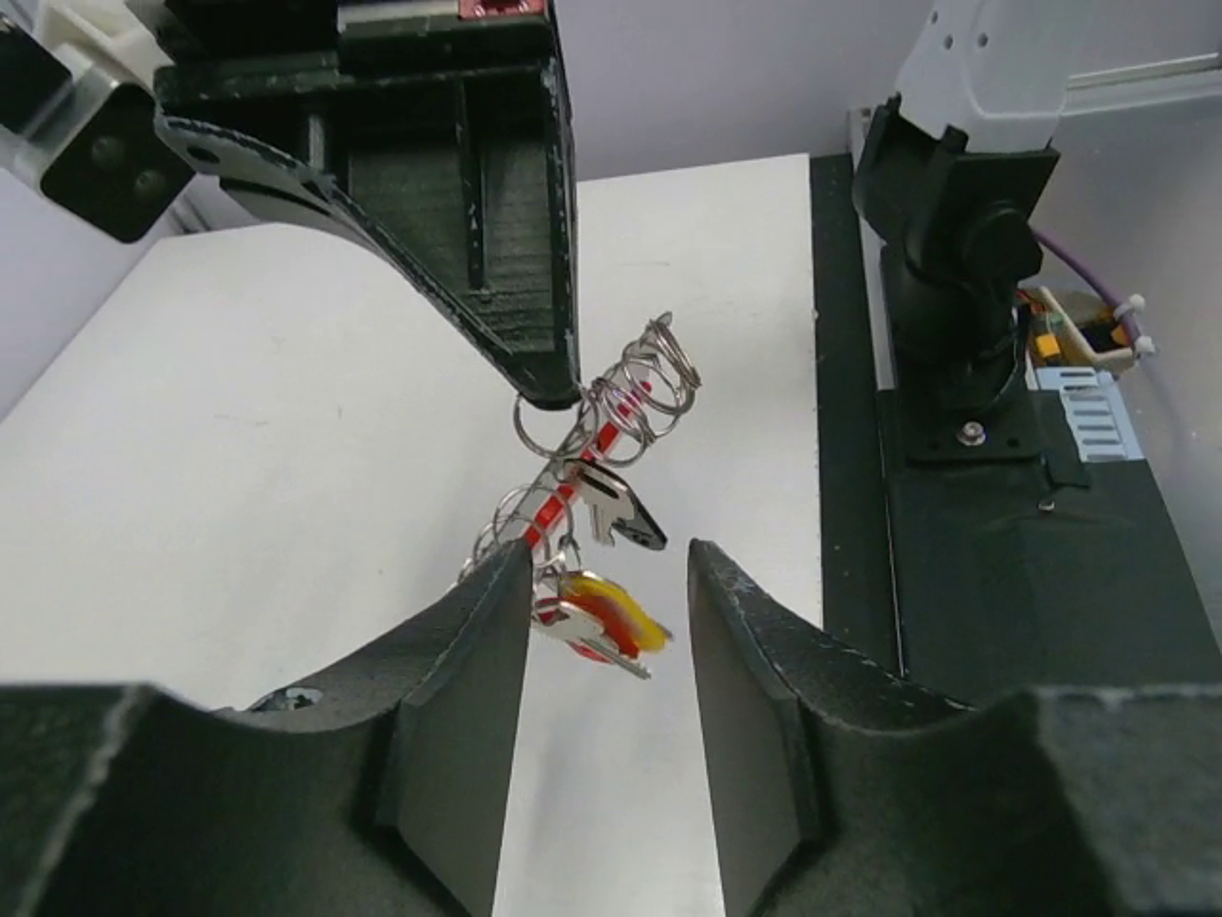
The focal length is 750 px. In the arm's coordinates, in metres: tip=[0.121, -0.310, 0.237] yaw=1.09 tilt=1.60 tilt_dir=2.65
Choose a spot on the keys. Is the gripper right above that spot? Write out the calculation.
Keys: at (596, 614)
Spot straight below the gripper: (731, 851)
Offset right in the image ~ -0.017 m
Offset up in the image ~ 0.023 m
Image right, in the arm's axes = (cos(yaw), sin(yaw)) = (cos(1.09), sin(1.09)) = (0.462, 0.887)
Image up, in the arm's axes = (-sin(yaw), cos(yaw)) = (-0.887, 0.462)
Move = offset right * image right + offset up * image up = -0.017 * (0.462, 0.887) + 0.023 * (-0.887, 0.462) = (-0.028, -0.004) m
Goal = tip + move = (0.121, -0.310) + (-0.028, -0.004) = (0.093, -0.314) m
Length of the move = sqrt((-0.028)**2 + (-0.004)**2) = 0.028 m
Lined up (within 0.02 m)? 0.028 >= 0.02, so no
